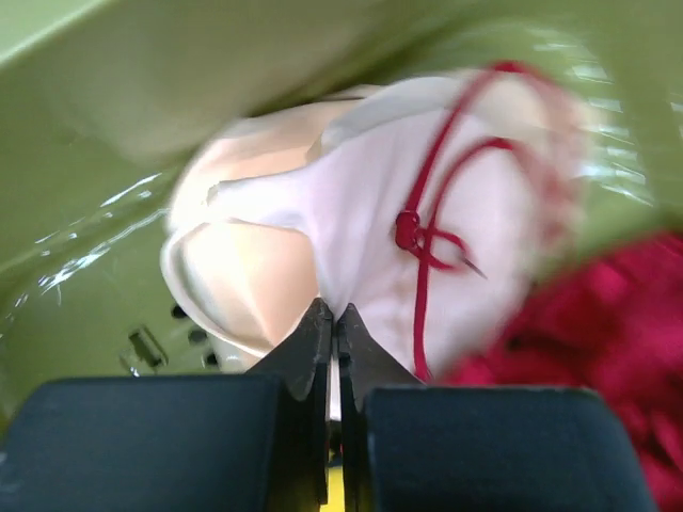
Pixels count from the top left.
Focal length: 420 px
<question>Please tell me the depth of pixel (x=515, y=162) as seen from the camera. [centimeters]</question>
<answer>Estimated at 19.6 centimeters.</answer>
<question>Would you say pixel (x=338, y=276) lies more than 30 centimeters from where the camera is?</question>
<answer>No.</answer>
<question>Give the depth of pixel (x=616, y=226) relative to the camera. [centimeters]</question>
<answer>The camera is 23.1 centimeters from pixel (x=616, y=226).</answer>
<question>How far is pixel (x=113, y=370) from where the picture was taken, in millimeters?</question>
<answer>226 millimeters, roughly.</answer>
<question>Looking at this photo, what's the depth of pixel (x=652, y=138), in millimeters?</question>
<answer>About 212 millimeters from the camera.</answer>
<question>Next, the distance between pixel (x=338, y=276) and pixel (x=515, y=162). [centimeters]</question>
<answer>Roughly 11.3 centimeters.</answer>
